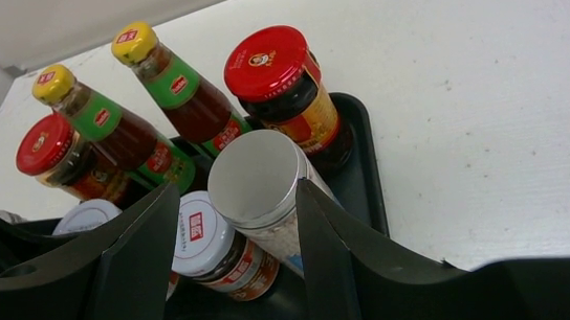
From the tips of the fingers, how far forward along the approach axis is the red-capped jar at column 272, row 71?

138 millimeters.

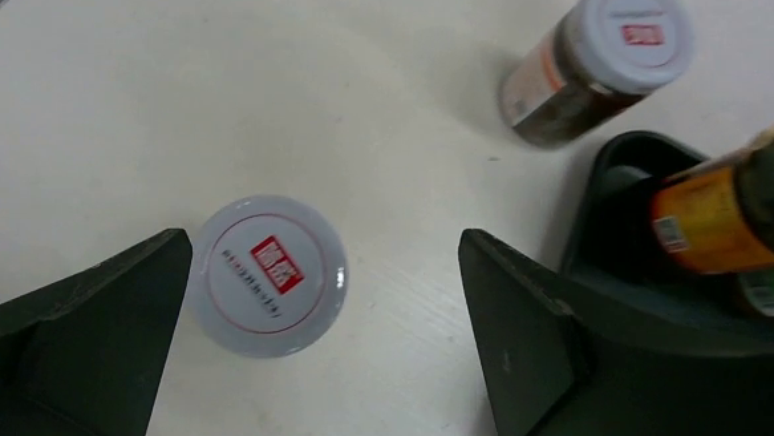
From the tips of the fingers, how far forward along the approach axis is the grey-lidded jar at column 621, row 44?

127 millimeters.

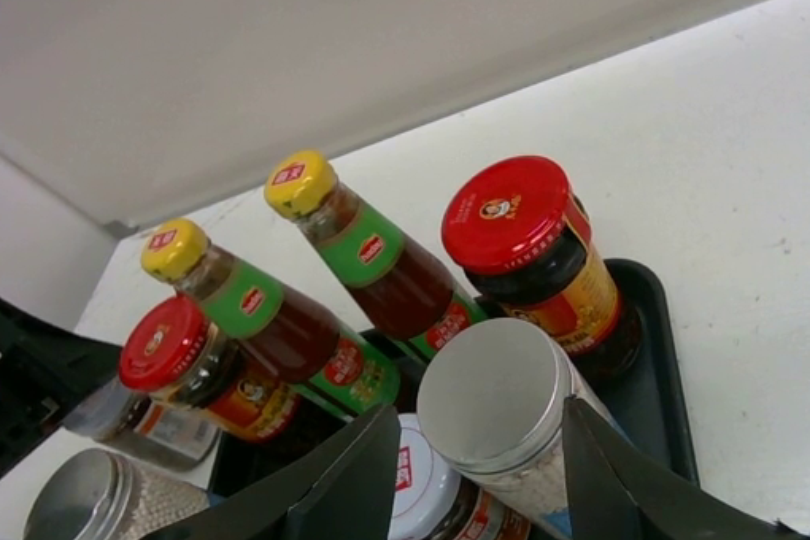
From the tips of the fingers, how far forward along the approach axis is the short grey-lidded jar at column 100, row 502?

46 millimeters.

